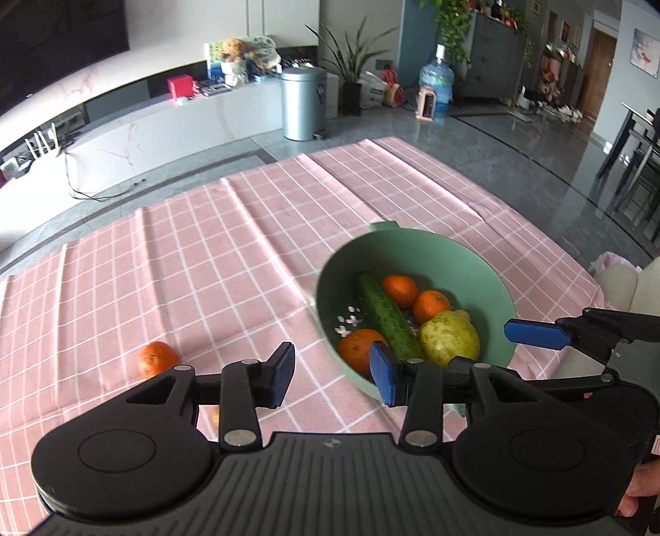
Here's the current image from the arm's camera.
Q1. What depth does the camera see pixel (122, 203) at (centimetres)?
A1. 121.9 cm

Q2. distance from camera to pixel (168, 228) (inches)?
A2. 17.7 in

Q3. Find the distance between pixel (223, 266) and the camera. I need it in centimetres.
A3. 39.6 cm

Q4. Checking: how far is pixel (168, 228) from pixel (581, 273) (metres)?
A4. 0.718 m

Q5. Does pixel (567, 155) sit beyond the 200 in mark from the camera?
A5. nope

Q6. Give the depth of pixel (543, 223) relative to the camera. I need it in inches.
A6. 48.1 in

